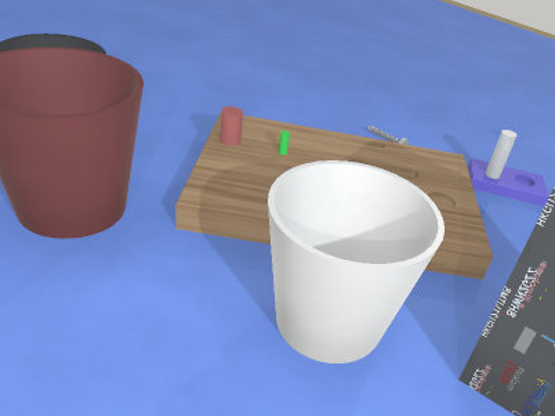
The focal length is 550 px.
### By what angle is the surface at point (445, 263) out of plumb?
0°.

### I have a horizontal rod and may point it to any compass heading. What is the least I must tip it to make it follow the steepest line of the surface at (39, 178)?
81°.

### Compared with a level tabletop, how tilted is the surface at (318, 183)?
80°.

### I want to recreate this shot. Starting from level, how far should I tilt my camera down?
36°.

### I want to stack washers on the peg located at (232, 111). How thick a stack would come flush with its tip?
1 inch.

